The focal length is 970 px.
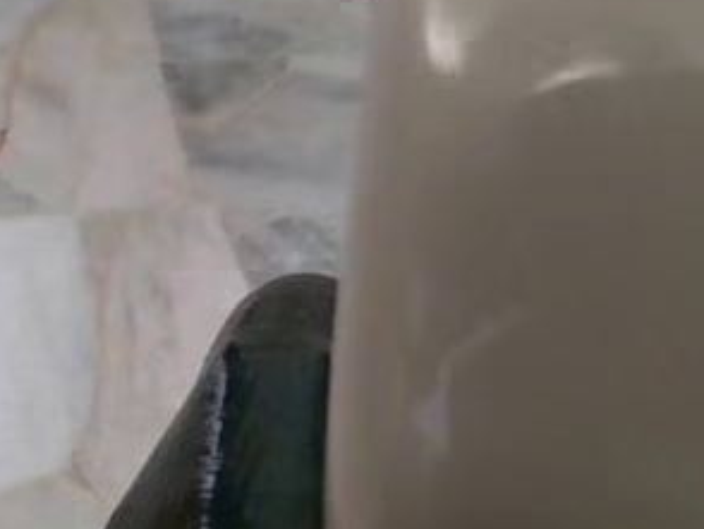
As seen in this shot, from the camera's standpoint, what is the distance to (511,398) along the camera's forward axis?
0.061 metres

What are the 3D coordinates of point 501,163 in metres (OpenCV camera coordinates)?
(0.009, -0.006, 0.059)

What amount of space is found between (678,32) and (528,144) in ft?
0.036

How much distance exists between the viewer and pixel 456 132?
0.059m

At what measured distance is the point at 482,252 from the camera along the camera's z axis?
0.060 m

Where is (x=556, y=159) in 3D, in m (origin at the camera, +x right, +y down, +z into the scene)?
(0.012, -0.006, 0.058)

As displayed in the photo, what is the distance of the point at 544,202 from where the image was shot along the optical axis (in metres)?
0.059

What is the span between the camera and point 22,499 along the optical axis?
0.864m

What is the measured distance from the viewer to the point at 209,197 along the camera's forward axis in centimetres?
118.2

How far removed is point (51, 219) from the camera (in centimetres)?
111.1

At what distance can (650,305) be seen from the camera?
6.0cm

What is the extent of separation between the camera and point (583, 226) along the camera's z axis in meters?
0.059

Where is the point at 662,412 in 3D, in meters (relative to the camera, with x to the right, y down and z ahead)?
(0.019, 0.009, 0.061)
